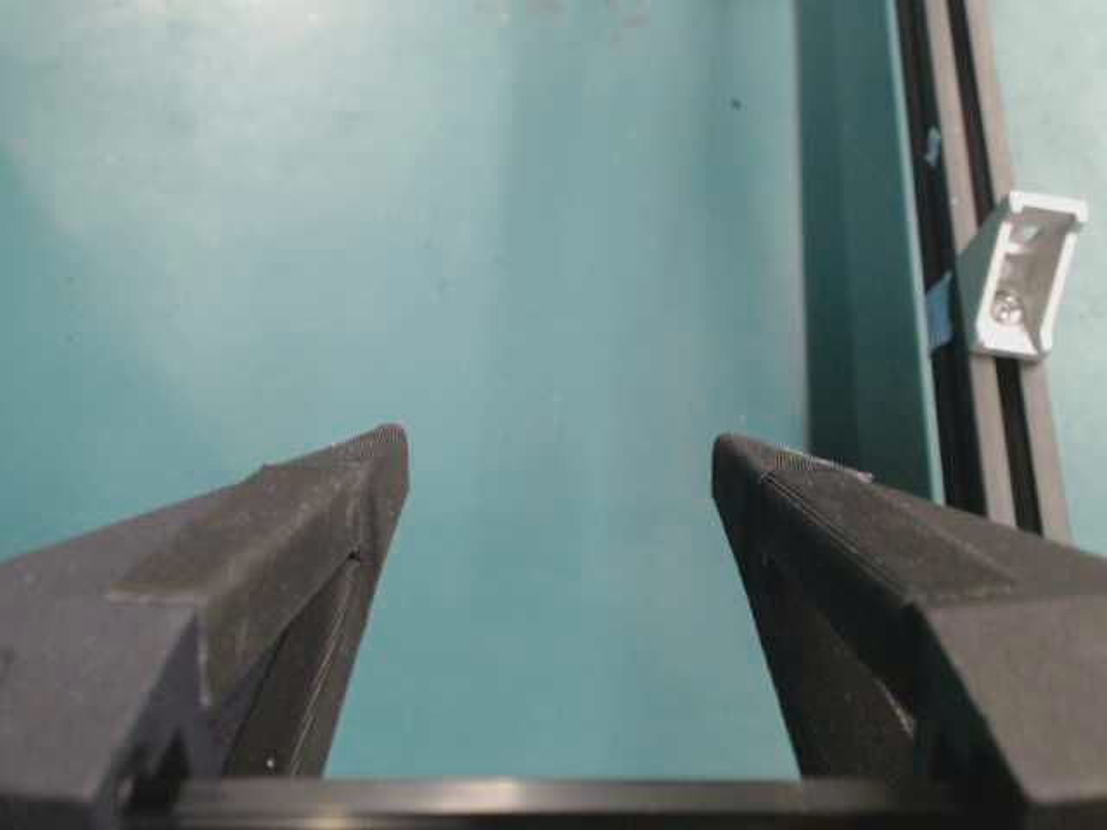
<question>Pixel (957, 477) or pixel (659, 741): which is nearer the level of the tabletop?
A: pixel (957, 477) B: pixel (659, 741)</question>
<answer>B</answer>
